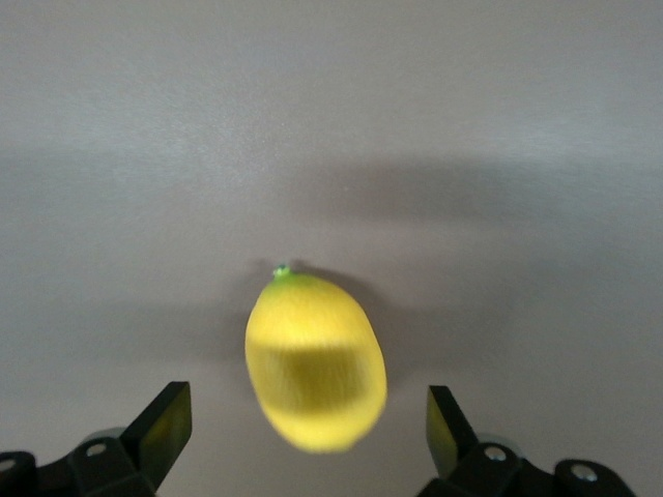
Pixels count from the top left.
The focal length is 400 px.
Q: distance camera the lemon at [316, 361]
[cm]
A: Around 18.2 cm
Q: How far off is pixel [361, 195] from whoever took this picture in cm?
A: Around 22.0 cm
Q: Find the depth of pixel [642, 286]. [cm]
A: Around 23.5 cm
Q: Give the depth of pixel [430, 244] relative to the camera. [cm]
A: Around 22.7 cm
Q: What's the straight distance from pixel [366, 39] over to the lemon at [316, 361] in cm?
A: Around 16.1 cm
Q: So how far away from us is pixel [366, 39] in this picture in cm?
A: Around 20.3 cm
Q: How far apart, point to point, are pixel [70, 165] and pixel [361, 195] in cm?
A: Around 15.6 cm
